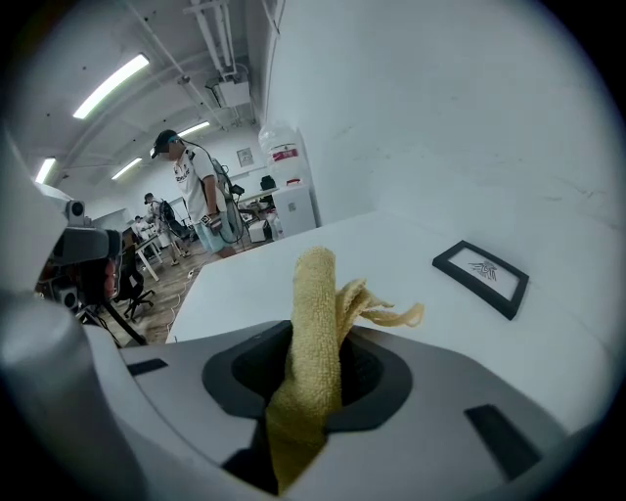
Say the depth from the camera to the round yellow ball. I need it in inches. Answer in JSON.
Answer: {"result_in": null}
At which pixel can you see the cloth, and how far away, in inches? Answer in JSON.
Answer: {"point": [316, 322], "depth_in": 2.8}
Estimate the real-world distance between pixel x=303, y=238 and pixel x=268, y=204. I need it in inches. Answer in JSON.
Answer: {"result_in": 154.1}
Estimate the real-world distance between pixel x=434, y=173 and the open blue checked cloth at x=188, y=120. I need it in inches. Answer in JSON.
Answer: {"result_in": null}
